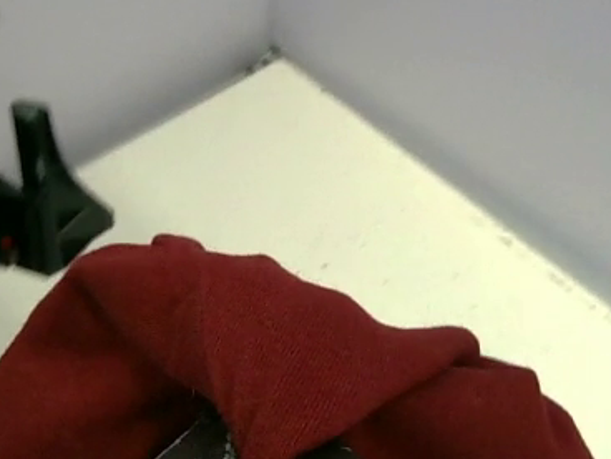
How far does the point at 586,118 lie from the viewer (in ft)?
2.20

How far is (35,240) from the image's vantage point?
1.212ft

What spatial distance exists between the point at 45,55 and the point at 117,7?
10.1 cm

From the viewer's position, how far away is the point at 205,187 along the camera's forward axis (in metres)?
0.82

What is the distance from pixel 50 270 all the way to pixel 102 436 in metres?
0.27

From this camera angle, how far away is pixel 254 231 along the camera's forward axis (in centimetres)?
77.9

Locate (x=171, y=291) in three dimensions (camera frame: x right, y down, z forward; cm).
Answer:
(-2.6, 1.2, 12.5)

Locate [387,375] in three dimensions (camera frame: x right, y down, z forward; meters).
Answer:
(0.015, 0.026, 0.116)

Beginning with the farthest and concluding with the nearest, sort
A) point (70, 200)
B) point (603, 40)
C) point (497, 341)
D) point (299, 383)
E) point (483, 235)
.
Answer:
point (483, 235) > point (497, 341) > point (603, 40) > point (70, 200) > point (299, 383)

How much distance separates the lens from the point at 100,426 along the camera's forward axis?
0.13 metres

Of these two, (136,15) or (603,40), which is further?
(136,15)

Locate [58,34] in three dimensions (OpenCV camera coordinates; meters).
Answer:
(-0.278, -0.219, 0.737)

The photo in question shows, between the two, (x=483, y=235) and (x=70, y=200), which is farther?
(x=483, y=235)

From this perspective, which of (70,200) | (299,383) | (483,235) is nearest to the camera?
(299,383)

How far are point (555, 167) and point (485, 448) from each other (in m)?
0.66

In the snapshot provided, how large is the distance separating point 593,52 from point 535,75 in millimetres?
67

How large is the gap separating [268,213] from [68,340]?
659mm

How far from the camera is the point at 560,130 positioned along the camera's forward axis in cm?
70.1

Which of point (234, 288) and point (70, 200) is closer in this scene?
point (234, 288)

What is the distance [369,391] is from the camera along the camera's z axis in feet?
0.36

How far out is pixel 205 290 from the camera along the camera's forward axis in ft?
0.40

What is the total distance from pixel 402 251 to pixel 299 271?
124 mm

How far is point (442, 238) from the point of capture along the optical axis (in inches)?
30.98
